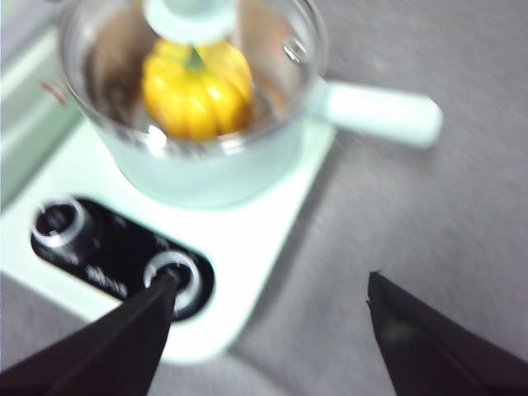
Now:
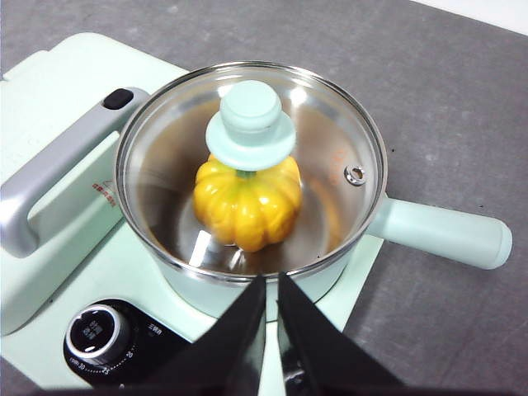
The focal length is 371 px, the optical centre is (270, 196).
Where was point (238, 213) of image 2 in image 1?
[190, 106]
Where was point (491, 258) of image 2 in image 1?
[422, 132]
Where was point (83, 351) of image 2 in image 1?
[48, 238]
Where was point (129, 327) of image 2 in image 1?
[94, 221]
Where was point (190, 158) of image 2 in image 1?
[139, 56]
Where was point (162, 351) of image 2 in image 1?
[126, 239]
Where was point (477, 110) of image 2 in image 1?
[425, 19]
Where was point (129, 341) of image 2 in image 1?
[94, 232]
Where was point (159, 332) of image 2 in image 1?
[124, 226]
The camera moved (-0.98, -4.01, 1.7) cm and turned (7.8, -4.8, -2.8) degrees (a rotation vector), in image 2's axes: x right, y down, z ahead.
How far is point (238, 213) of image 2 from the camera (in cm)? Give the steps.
Match in image 1: (190, 106)
Lens distortion: small
With the camera's turn undone = (190, 106) rotated by (-7.8, 4.8, 2.8) degrees = (227, 156)
Parallax in y = 156 - 213 = -57 px
Pixels from centre = 156 - 196 = -40 px
Depth = (focal length * move down - pixels from centre * move ahead) / parallax = (371 * (-4.01) - (-40) * 1.7) / (-57) = (-1487.71 - (-68)) / (-57) = -1419.71 / (-57) = 24.9 cm
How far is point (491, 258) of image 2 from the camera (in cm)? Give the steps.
Match in image 1: (422, 132)
Lens distortion: small
With the camera's turn undone = (422, 132) rotated by (-7.8, 4.8, 2.8) degrees = (459, 190)
Parallax in y = 190 - 258 = -68 px
Pixels from centre = 190 - 196 = -6 px
Depth = (focal length * move down - pixels from centre * move ahead) / parallax = (371 * (-4.01) - (-6) * 1.7) / (-68) = (-1487.71 - (-10.2)) / (-68) = -1477.51 / (-68) = 21.7 cm
